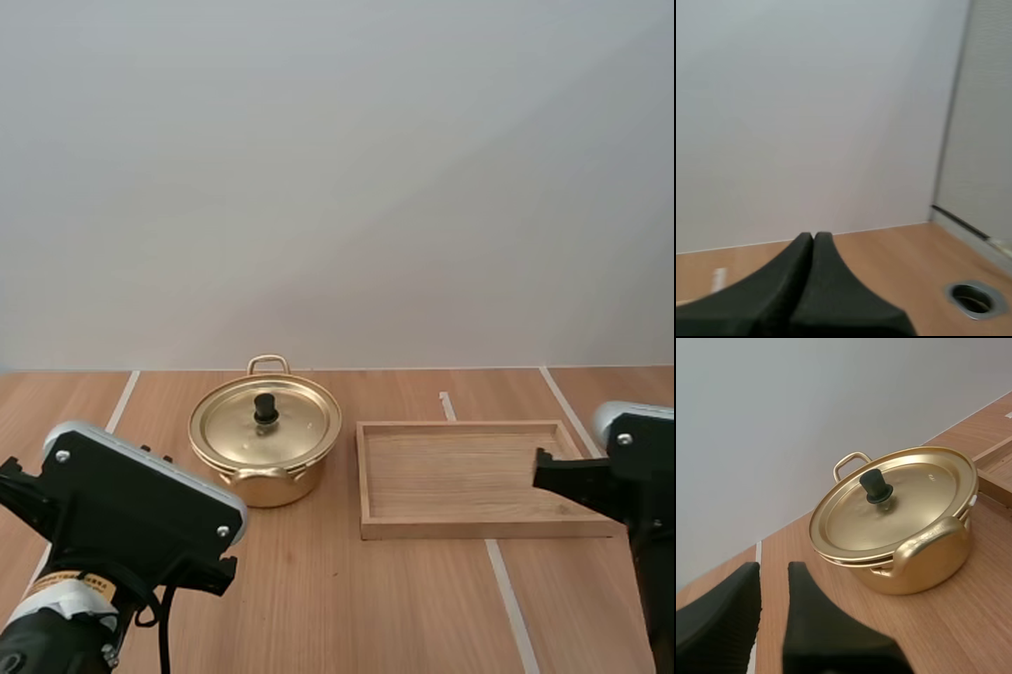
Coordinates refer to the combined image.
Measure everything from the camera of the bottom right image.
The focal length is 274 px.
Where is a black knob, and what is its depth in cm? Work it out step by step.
Pixel: (876, 486)
Edges: (868, 470), (883, 501)
Span in pixels = √((883 − 868)² + (501 − 470)²) = 34 px
Real span ≈ 3.3 cm
Distance = focal length × real span / span in pixels = 274 × 3.3 / 34 = 26.6 cm
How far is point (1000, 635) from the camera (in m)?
0.190
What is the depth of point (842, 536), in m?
0.262
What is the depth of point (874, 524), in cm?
24.5
